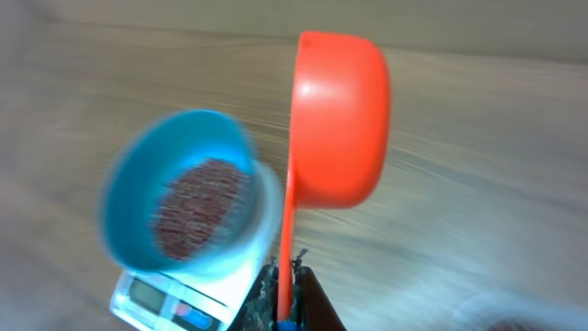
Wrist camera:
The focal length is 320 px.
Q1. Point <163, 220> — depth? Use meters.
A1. 0.349

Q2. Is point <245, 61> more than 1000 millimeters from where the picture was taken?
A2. No.

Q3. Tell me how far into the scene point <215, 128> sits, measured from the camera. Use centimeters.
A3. 34.4

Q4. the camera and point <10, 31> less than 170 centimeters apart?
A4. Yes.

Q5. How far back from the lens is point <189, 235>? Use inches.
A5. 13.0

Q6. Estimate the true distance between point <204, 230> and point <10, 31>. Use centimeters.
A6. 83.7

